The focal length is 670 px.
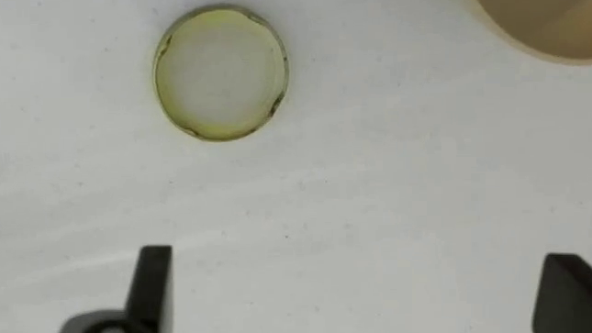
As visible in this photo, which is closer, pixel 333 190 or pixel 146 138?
pixel 146 138

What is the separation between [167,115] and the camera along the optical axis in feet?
1.085

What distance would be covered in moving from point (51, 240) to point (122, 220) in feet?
0.124

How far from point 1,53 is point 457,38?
0.227 m

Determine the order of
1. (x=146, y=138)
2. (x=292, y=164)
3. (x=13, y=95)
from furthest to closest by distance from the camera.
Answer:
(x=292, y=164)
(x=146, y=138)
(x=13, y=95)

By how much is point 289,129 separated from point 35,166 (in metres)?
0.131

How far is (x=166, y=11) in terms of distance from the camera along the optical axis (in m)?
0.317

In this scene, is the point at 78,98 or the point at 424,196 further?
the point at 424,196

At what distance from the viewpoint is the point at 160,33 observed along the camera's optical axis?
0.320m

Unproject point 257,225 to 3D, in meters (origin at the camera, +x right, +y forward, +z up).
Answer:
(-0.022, 0.369, -0.033)

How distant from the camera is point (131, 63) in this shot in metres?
0.321

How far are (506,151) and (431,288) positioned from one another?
0.304ft

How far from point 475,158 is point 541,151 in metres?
0.041

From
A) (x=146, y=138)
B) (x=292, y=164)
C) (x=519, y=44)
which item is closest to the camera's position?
(x=519, y=44)

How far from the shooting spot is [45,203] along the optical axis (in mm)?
333

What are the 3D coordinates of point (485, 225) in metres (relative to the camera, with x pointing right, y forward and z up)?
(0.111, 0.409, -0.035)

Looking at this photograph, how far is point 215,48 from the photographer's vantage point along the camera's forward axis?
32.9 centimetres

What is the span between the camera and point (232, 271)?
14.77 inches

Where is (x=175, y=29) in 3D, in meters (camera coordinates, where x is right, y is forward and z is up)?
(-0.057, 0.318, 0.065)

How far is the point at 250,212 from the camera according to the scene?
365 mm

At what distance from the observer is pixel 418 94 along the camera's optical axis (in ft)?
1.205

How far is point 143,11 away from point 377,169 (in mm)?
151

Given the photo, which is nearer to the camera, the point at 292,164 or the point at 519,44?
the point at 519,44
